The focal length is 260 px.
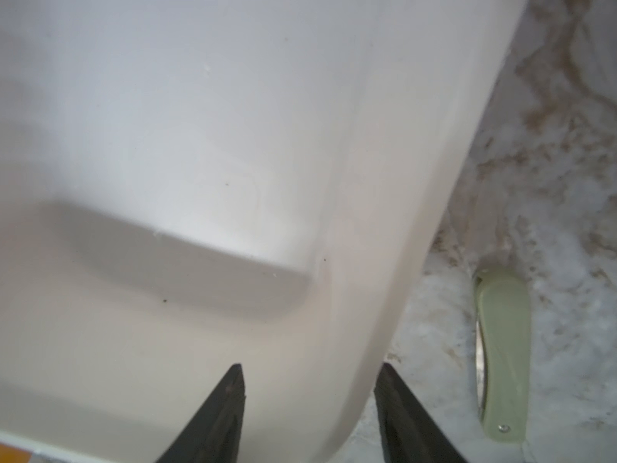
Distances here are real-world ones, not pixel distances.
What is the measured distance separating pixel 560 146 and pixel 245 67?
0.440ft

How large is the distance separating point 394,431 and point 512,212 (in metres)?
0.100

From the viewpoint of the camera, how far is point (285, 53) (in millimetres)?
102

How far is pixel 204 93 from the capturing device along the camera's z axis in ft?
0.353

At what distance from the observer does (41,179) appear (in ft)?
0.386

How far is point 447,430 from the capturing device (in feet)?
0.511

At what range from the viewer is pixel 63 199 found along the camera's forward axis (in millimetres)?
122

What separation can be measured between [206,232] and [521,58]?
0.148 meters

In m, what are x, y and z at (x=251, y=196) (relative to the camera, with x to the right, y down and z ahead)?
(-0.026, -0.015, 0.119)

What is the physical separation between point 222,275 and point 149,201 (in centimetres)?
4.7

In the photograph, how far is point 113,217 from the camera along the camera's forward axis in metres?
0.125

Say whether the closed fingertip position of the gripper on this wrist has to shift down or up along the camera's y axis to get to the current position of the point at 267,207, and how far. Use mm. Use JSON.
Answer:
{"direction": "up", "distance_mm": 61}

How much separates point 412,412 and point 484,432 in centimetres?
12.1

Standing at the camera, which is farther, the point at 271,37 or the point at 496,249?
the point at 496,249

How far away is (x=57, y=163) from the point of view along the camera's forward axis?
0.118 meters

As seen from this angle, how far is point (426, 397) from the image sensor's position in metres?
0.150

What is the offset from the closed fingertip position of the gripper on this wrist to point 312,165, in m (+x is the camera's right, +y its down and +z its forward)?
(0.000, -0.077, 0.018)

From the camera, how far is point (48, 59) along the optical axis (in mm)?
108

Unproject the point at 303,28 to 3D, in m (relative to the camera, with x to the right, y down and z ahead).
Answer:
(-0.002, -0.073, 0.099)

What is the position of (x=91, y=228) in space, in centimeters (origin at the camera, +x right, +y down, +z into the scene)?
(-10.4, -0.1, 12.6)

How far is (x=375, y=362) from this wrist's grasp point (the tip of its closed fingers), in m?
0.024

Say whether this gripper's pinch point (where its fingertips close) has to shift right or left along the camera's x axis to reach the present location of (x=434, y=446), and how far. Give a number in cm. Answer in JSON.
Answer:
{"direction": "right", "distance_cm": 2.7}

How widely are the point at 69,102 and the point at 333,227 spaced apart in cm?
12.5

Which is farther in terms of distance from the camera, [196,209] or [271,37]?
[196,209]
